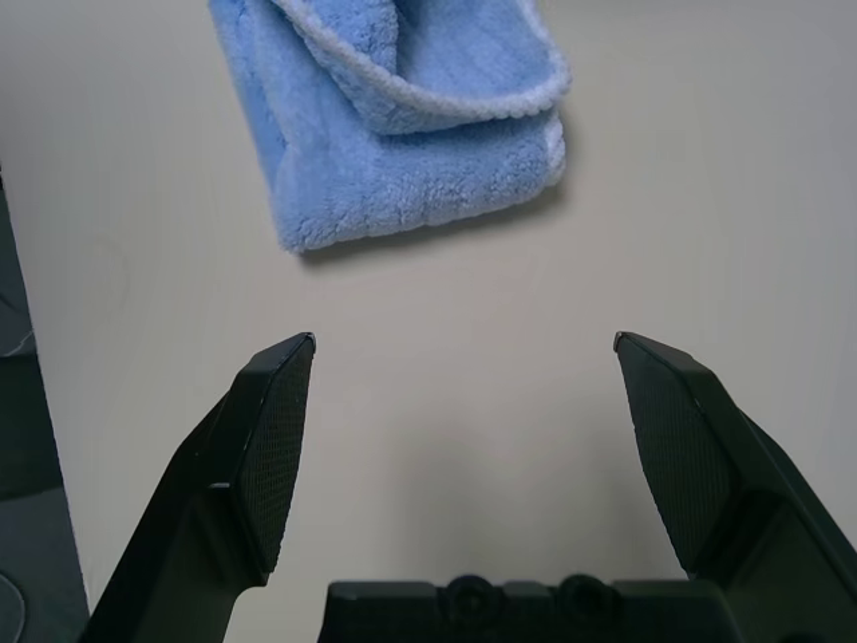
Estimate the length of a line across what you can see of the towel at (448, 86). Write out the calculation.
Real span: about 13.6 cm
Edges: (251, 127), (565, 63)
Apparent span = sqrt((565 - 251)^2 + (127 - 63)^2) = 320 px
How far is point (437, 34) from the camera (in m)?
0.233
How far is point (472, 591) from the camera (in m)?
0.061
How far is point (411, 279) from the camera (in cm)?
22.7
